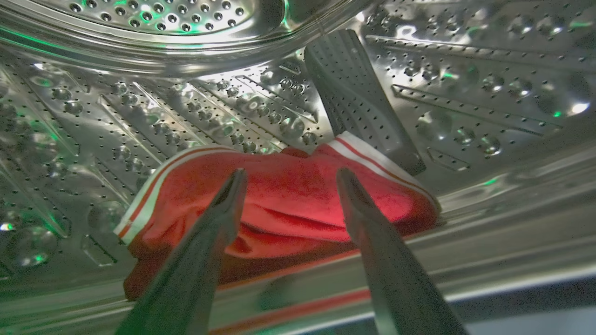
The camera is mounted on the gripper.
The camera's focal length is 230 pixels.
The camera's distance to pixel 318,23 comes out to 29 cm.
